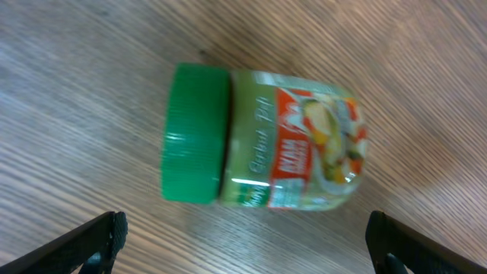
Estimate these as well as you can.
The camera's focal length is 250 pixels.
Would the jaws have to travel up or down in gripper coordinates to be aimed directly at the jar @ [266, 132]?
up
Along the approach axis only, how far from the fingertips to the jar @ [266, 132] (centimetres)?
1.3
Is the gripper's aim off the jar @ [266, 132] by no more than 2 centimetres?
No.
